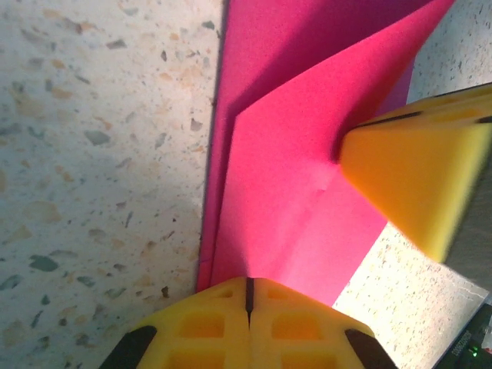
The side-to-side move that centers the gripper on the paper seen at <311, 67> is seventeen millimetres to the right.
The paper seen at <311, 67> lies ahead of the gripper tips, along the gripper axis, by twenty-three millimetres.
